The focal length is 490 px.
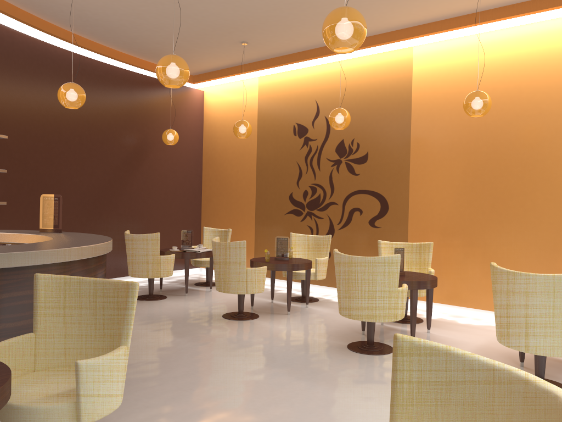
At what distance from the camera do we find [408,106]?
24.0 ft

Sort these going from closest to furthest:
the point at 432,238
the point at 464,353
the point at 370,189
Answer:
1. the point at 464,353
2. the point at 432,238
3. the point at 370,189

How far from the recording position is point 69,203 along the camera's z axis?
7741 mm

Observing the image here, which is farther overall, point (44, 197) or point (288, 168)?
point (288, 168)

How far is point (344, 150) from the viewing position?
8018mm

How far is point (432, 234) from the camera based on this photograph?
7.07 metres

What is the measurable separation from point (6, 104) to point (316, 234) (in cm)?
504

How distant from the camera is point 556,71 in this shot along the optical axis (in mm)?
6086

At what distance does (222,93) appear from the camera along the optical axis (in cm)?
985

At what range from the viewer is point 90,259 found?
3998 mm

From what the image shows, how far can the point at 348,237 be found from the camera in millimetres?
7959

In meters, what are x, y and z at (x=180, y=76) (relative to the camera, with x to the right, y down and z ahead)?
(-0.89, -1.18, 4.29)

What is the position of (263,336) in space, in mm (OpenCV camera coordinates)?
(-198, 1389, 5390)

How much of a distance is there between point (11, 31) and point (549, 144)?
24.0 ft

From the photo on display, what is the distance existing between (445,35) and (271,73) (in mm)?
3305

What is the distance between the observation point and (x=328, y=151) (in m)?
8.22

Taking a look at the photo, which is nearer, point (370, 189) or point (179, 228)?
point (370, 189)

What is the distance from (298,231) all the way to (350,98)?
2437 mm

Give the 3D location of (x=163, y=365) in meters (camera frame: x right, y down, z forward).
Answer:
(-1.06, 1.38, 4.37)

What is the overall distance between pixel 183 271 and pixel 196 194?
1607 mm

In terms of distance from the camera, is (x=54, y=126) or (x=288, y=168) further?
(x=288, y=168)

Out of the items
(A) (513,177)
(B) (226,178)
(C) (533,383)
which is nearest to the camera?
(C) (533,383)

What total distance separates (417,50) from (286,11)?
2.14m
